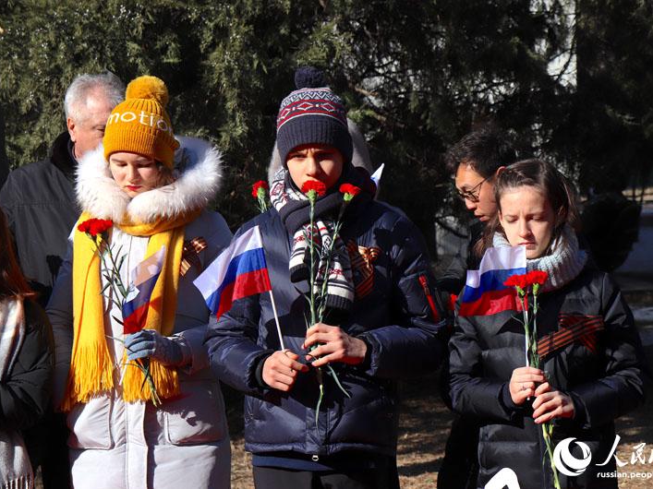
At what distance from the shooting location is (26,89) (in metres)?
13.5

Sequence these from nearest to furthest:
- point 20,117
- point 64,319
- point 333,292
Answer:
1. point 333,292
2. point 64,319
3. point 20,117

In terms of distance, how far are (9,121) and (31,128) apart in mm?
245

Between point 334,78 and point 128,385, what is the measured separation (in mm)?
7652

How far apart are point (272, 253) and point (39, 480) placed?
789cm

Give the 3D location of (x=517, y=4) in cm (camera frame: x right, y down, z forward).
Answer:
(140, -177, 1519)

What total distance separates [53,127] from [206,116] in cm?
107

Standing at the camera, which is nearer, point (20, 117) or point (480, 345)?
point (480, 345)

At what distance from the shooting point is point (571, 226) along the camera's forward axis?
705cm

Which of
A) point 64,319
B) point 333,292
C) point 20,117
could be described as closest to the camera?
point 333,292

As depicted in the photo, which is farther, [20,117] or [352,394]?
[20,117]

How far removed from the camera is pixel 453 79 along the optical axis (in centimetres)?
1489

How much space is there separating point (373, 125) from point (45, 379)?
8605 millimetres

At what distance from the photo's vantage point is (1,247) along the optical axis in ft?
22.8

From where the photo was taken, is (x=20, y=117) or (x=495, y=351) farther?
(x=20, y=117)

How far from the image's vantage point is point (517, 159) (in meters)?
10.2

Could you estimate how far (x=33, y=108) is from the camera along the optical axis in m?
14.2

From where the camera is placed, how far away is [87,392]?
22.8 ft

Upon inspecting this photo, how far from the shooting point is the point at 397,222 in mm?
6661

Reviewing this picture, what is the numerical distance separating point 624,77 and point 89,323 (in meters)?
10.0

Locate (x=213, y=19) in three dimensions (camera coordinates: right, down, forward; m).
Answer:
(-0.73, -1.46, 13.40)

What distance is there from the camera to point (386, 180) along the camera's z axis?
49.8 ft

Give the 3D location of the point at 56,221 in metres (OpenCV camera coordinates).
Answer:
(-1.08, -0.09, 8.26)
